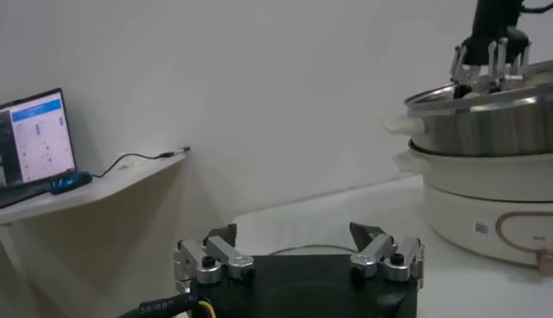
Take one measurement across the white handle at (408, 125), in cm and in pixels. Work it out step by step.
Actual size ~ 5.9 cm
Endpoints: (386, 123), (424, 127)
Apparent size = sqrt((424 - 386)**2 + (127 - 123)**2) = 38 px
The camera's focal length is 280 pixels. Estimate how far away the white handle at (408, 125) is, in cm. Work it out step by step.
Depth = focal length * actual size / apparent size = 280 * 5.9 / 38 = 43.5 cm
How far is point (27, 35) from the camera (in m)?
0.785
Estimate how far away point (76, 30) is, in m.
0.764
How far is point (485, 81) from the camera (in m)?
0.386
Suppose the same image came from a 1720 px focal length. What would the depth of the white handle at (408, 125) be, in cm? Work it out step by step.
Depth = focal length * actual size / apparent size = 1720 * 5.9 / 38 = 267.1 cm
